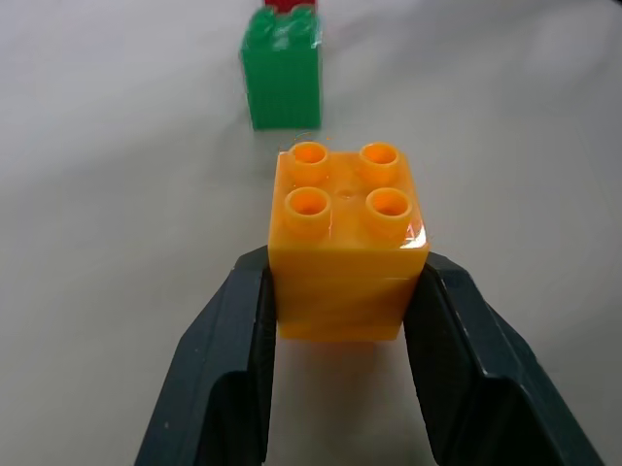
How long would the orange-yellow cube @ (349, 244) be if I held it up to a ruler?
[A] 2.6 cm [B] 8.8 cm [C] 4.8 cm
C
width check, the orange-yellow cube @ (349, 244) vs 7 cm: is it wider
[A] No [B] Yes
A
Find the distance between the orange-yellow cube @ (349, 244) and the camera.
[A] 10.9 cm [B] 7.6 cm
B
